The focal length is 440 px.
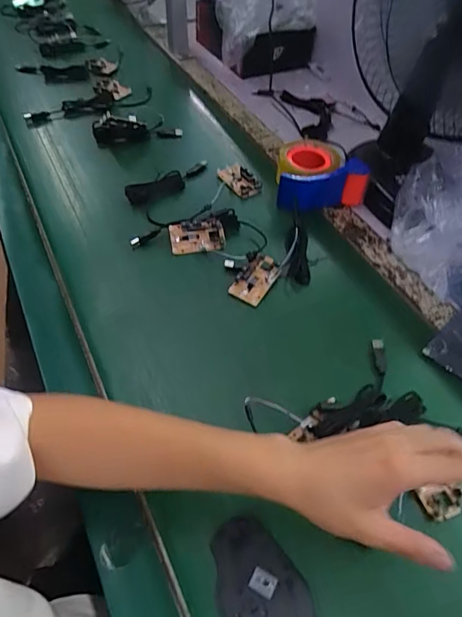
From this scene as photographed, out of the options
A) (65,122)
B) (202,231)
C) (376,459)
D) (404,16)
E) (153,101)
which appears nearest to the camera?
(376,459)

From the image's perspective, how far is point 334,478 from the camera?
32.7 cm

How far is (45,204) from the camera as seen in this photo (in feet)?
2.432

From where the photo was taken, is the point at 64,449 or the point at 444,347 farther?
the point at 444,347

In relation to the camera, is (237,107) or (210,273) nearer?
(210,273)

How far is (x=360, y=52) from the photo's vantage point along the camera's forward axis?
22.76 inches

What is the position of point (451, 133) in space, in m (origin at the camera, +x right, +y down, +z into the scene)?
(0.315, -0.249, 0.629)

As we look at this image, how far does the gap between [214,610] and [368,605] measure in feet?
0.505

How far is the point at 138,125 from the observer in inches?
32.99

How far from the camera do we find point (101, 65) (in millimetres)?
1115

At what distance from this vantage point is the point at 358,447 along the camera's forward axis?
1.134 ft

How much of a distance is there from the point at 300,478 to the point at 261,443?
4.5 centimetres

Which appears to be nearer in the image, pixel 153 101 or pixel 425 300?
pixel 425 300

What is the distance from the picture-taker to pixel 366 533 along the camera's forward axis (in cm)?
32.5

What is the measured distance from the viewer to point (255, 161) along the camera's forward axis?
1.011m

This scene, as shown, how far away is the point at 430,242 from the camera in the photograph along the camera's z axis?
2.081ft

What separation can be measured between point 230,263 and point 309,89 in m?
0.659

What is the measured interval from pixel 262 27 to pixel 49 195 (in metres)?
0.634

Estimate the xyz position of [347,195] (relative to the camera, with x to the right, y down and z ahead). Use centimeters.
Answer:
(19.5, -18.7, 73.3)

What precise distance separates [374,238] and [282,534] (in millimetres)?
455

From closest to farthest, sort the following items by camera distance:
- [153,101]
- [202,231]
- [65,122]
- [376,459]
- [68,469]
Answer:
[376,459] → [68,469] → [202,231] → [65,122] → [153,101]

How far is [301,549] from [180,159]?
2.228 ft

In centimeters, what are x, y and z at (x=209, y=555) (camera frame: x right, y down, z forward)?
(-1.9, 22.1, 39.4)
